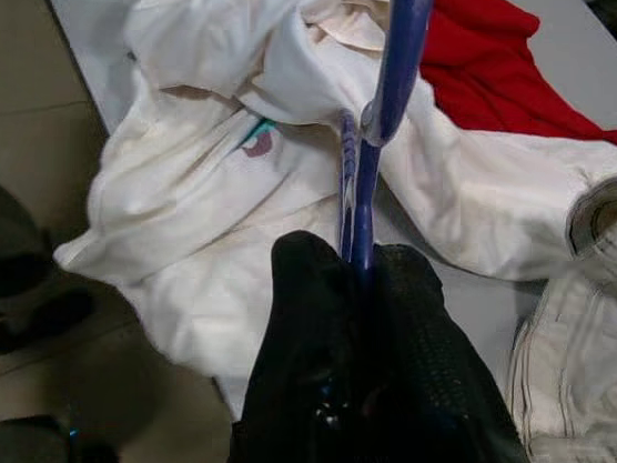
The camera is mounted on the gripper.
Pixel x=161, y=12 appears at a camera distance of 29.6 cm.
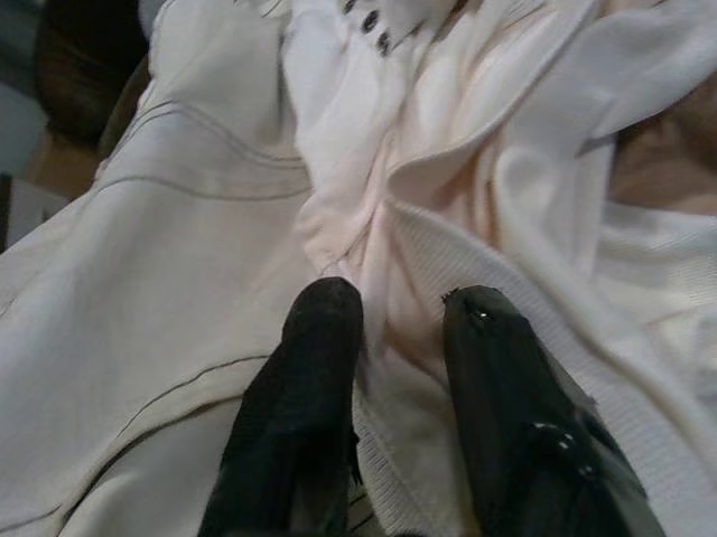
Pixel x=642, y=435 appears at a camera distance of 8.8 cm.
